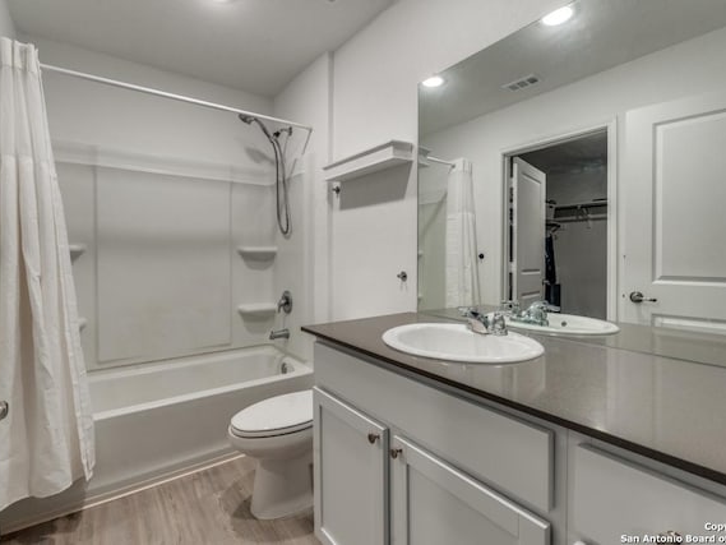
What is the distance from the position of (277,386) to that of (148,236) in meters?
1.36

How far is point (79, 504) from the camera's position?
1.82 meters

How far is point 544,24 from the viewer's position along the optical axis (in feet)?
4.36

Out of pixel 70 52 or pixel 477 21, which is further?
pixel 70 52

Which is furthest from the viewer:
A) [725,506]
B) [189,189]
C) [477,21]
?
[189,189]

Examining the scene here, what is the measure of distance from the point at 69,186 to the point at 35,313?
1.14 m

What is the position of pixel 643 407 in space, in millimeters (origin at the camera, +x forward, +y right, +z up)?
(685, 525, -252)

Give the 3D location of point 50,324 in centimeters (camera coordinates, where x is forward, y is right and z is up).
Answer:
(161, -129, -22)

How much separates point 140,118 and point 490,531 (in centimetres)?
296

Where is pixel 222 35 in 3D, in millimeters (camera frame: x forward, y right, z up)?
(2186, -797, 1356)

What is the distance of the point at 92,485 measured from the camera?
1855 millimetres

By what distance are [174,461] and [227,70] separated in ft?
8.07

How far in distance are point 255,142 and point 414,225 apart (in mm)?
1812

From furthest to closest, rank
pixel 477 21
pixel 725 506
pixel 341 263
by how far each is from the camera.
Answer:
pixel 341 263
pixel 477 21
pixel 725 506

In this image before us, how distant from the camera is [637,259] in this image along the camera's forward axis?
111cm

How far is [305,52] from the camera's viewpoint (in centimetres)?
238

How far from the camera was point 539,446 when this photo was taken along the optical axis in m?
0.70

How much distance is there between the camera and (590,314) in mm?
1235

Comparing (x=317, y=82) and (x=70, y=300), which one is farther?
(x=317, y=82)

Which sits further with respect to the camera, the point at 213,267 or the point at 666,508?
the point at 213,267

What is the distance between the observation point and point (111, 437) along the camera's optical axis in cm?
189

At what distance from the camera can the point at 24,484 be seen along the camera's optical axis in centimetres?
160

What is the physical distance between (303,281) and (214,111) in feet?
4.72
